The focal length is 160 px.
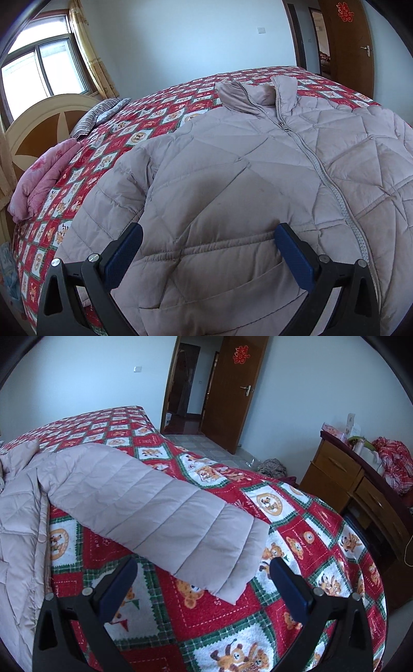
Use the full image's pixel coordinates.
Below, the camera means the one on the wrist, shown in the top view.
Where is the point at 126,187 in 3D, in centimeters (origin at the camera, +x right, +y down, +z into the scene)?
(-11.0, 1.3, 19.6)

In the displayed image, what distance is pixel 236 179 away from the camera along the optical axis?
0.147 m

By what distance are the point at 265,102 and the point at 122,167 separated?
327mm

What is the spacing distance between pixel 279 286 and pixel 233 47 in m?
2.275

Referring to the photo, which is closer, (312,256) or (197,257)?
(312,256)

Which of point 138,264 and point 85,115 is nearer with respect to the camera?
point 138,264

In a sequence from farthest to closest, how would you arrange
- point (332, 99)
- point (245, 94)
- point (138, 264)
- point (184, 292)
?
point (332, 99)
point (245, 94)
point (138, 264)
point (184, 292)

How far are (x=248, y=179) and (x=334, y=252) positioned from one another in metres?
0.101

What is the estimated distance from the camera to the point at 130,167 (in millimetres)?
211

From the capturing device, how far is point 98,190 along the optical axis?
212 millimetres

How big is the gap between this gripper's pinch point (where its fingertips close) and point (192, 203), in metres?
0.022

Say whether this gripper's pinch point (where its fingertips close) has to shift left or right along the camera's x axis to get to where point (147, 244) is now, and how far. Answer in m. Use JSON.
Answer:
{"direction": "left", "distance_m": 0.055}

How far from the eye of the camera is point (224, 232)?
11.3cm

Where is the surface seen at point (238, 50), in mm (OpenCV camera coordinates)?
(385, -1647, 1533)

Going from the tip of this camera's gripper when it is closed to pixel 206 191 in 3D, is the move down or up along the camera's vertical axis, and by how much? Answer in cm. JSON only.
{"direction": "up", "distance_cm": 2.2}

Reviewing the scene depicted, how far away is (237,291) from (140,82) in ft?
8.097

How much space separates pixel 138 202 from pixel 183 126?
203mm

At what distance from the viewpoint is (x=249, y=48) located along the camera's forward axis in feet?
4.912

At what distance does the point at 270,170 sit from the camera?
153mm

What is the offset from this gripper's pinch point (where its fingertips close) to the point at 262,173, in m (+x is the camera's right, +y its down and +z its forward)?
(0.054, -0.039, 0.019)

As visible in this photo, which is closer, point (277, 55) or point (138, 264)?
point (138, 264)

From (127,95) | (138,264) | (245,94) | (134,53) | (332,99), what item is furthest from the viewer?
(127,95)

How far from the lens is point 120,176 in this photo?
0.204 m

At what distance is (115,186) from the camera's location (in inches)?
7.68

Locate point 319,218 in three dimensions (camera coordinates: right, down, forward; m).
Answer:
(0.092, 0.033, 0.105)

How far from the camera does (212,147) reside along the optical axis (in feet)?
0.667

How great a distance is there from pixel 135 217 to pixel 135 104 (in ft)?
3.921
